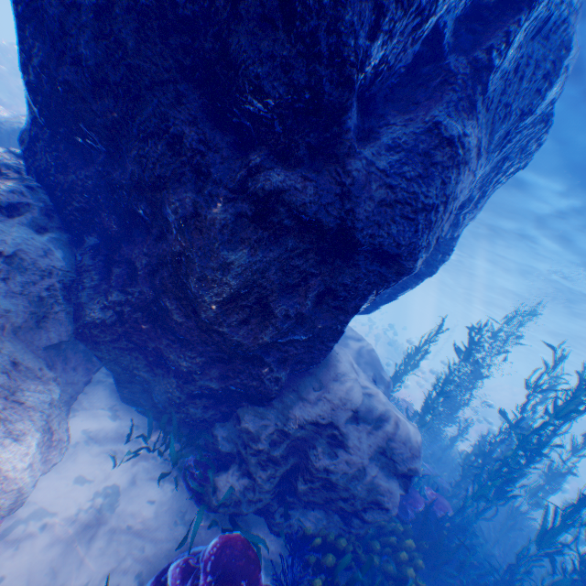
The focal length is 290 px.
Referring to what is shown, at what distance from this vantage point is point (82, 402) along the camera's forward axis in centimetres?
511

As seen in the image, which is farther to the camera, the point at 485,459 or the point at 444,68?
the point at 485,459

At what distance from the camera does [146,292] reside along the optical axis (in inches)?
176

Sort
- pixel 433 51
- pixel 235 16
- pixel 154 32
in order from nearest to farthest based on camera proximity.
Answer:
pixel 235 16 → pixel 154 32 → pixel 433 51

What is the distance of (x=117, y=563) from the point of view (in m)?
3.56

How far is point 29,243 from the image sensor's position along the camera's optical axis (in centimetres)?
413

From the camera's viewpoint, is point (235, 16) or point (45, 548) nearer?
point (235, 16)

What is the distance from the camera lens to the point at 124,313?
447 cm

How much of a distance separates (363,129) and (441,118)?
961mm

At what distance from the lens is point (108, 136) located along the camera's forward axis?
3807mm

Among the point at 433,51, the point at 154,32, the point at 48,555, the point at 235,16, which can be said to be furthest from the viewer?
the point at 433,51

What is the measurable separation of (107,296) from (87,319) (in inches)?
17.1

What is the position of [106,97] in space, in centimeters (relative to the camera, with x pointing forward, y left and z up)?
(350, 222, 233)

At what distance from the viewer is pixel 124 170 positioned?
400 cm

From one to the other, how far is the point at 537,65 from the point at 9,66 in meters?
30.9

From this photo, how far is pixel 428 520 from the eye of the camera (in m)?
7.01

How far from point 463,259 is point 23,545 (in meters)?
30.0

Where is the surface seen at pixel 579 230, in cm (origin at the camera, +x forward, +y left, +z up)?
(1334, -1302, 285)

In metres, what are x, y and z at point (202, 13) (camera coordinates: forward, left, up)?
(2.88, 0.89, 2.75)

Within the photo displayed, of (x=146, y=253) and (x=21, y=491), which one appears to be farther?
(x=146, y=253)

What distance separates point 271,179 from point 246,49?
3.90 ft

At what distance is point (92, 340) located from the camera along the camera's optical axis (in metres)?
4.63

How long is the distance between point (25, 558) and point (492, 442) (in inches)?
431
